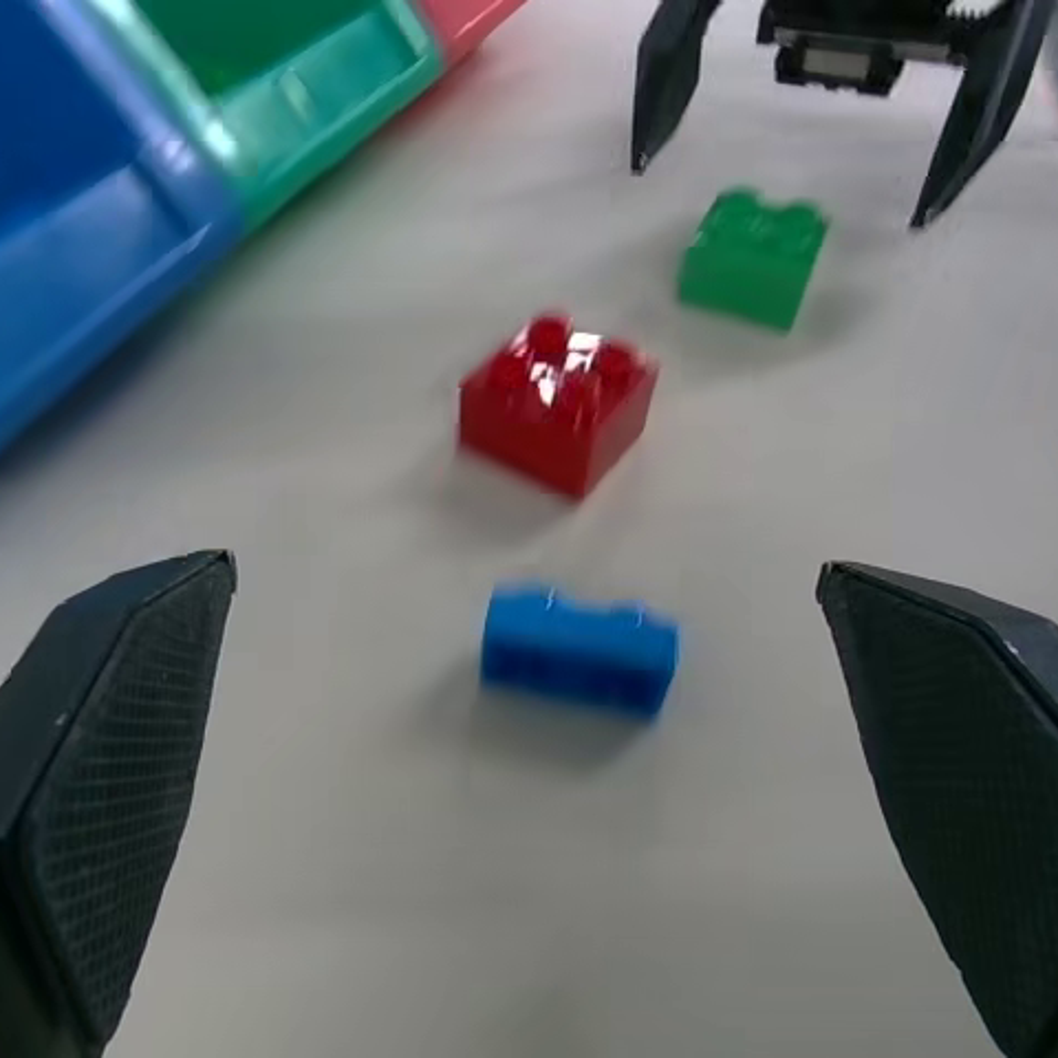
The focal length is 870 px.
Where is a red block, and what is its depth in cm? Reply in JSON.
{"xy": [554, 406], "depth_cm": 17.8}
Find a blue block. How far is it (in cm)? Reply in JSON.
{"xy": [549, 644], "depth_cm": 14.3}
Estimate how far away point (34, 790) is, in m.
0.058
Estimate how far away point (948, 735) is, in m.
0.076
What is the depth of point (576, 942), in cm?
11.8
